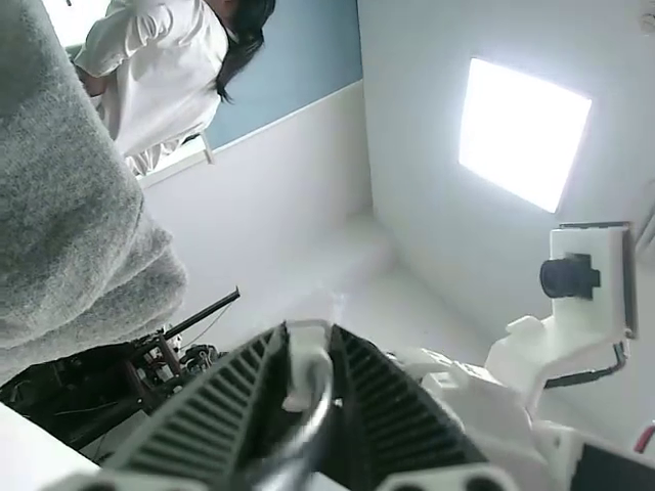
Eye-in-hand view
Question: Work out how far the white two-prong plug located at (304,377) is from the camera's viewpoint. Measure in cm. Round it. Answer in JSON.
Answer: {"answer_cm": 11}

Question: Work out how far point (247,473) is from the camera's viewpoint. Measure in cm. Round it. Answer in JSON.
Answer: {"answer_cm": 9}

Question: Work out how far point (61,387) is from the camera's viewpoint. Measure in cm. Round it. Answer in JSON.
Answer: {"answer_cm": 196}

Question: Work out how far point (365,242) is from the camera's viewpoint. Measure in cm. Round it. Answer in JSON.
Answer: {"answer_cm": 413}

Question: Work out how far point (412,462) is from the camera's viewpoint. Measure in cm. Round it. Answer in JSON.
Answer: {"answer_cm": 8}

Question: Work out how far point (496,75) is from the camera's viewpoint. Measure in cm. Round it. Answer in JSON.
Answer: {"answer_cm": 228}

